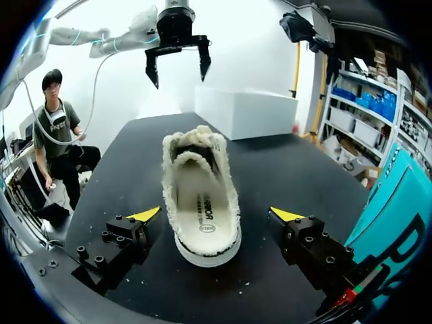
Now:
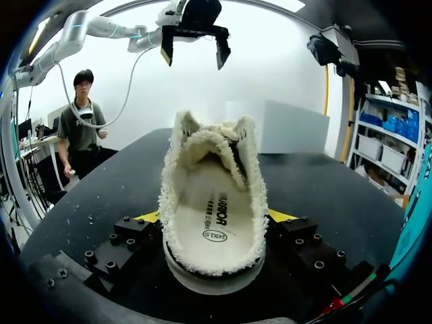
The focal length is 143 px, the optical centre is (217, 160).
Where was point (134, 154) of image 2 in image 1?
[118, 157]
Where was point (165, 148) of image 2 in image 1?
[145, 146]
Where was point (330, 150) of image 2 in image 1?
[301, 120]
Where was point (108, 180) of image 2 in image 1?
[105, 193]
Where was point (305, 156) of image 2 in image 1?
[274, 138]
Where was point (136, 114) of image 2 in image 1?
[105, 105]
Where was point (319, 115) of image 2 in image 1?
[288, 100]
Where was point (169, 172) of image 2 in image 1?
[169, 194]
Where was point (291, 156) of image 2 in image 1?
[260, 140]
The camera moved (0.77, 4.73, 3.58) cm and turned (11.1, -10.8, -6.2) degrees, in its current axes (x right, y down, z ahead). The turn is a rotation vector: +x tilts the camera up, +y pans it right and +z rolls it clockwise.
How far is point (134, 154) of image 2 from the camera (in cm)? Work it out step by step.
In image 1: (118, 157)
Lens distortion: too large to triangulate
Estimated depth ≈ 31.2 cm
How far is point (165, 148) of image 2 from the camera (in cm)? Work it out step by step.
In image 1: (145, 146)
Lens distortion: too large to triangulate
Estimated depth ≈ 36.3 cm
